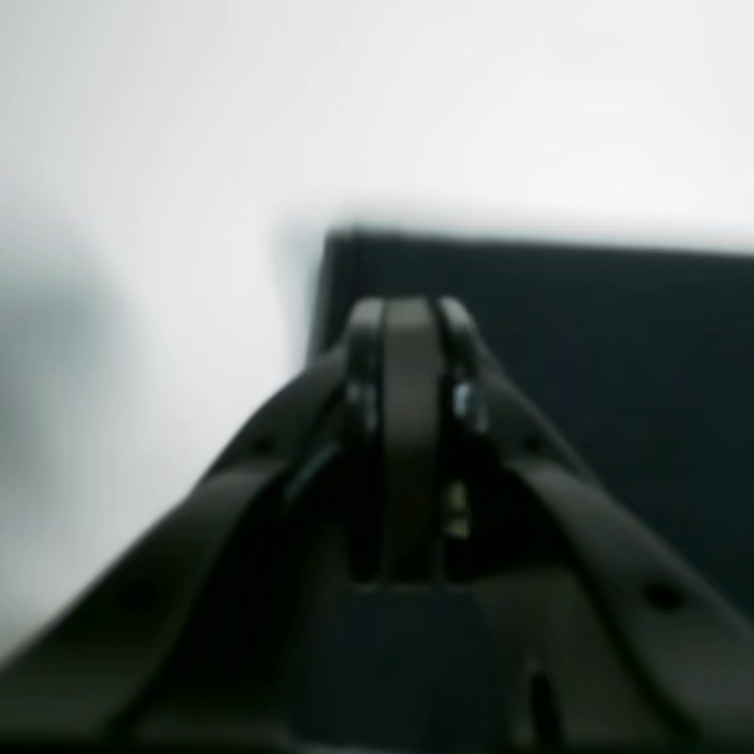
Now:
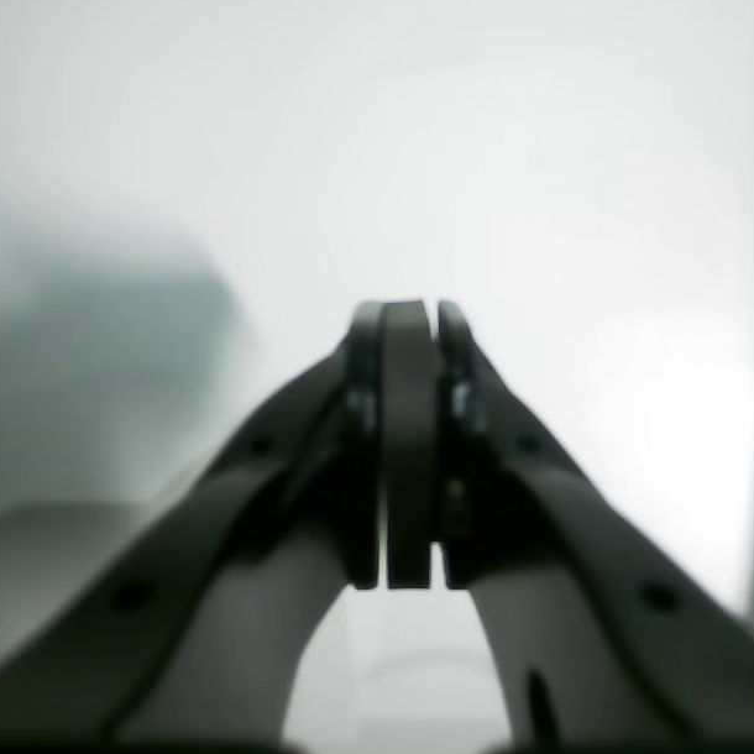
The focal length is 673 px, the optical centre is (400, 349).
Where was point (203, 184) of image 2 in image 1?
hidden
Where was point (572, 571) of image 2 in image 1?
on the gripper
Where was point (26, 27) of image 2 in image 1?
[204, 286]
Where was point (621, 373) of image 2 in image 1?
hidden
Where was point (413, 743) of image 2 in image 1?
out of view
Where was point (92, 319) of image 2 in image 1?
hidden
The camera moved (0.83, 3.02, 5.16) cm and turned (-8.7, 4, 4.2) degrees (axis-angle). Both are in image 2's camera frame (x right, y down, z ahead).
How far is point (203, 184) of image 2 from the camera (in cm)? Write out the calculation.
Match in image 1: hidden, so can't triangulate
Depth ≈ 16.9 cm
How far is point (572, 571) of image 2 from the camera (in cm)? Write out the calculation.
Match in image 1: it moves with the camera, so can't triangulate
Depth ≈ 6.6 cm
